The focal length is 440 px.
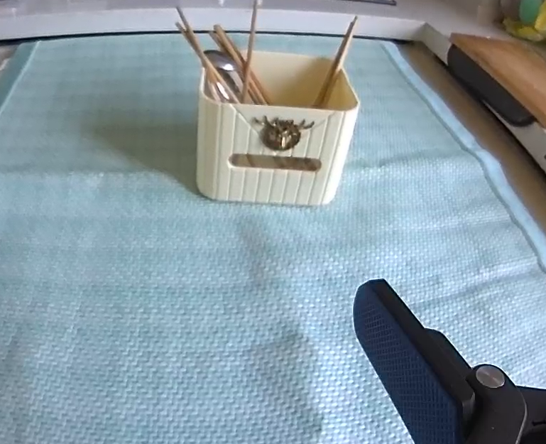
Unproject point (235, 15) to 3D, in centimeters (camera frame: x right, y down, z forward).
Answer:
(-6.1, -39.6, 78.0)

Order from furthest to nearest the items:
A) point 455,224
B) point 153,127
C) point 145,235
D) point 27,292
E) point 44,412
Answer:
point 153,127 → point 455,224 → point 145,235 → point 27,292 → point 44,412

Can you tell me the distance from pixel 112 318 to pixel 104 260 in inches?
2.72

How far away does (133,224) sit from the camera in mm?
442

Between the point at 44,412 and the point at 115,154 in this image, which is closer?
the point at 44,412

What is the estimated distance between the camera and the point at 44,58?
2.198 ft

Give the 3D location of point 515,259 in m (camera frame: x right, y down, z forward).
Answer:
(0.301, 0.055, 0.479)

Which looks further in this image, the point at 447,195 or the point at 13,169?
the point at 447,195

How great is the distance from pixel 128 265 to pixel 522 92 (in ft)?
2.130

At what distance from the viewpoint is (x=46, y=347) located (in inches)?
12.85

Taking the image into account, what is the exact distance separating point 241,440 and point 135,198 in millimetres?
284

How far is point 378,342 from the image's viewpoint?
0.355ft

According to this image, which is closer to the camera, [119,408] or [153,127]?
[119,408]

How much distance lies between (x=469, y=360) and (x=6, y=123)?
64.8 centimetres

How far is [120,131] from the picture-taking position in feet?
1.801

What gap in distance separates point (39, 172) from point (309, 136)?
1.045ft

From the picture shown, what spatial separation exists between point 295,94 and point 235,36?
14.05 inches

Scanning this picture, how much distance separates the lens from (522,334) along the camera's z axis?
0.405 metres

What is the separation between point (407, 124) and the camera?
660mm

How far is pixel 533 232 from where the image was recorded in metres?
0.516

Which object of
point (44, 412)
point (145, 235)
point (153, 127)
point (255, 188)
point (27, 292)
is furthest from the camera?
point (153, 127)

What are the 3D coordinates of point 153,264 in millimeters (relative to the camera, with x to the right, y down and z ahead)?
(-113, 42, 411)

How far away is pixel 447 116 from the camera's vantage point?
69.4 centimetres
